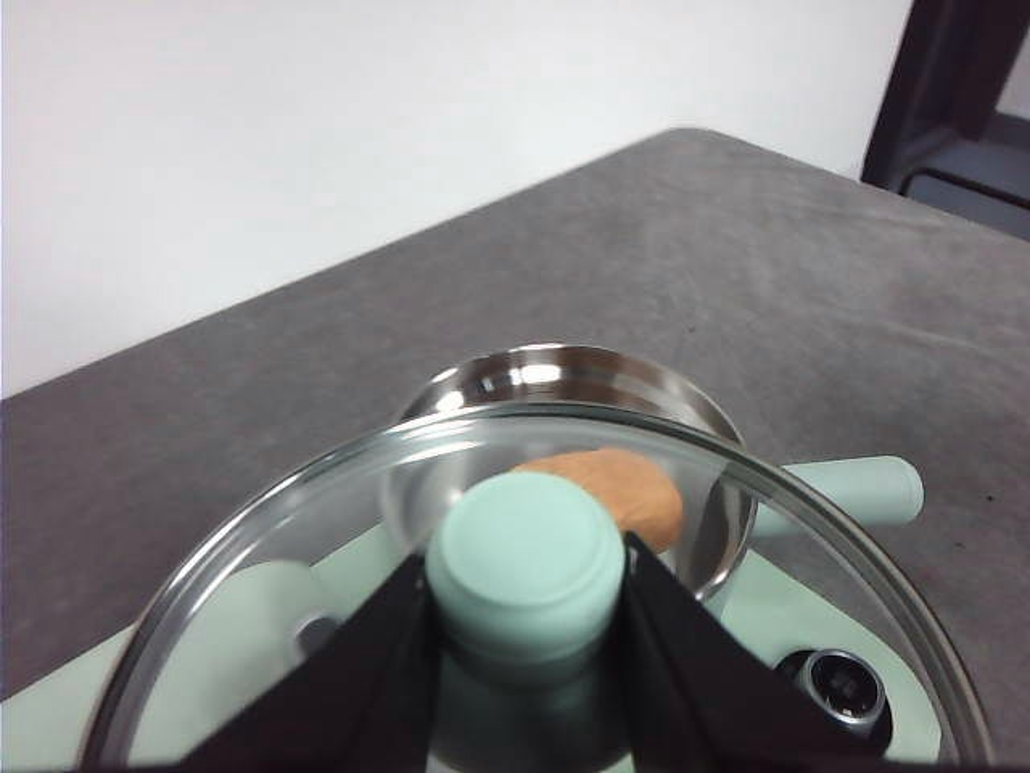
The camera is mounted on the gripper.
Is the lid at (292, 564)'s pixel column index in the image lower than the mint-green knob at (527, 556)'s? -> yes
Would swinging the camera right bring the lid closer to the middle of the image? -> no
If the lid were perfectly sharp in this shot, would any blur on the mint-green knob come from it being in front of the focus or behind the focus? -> in front of the focus
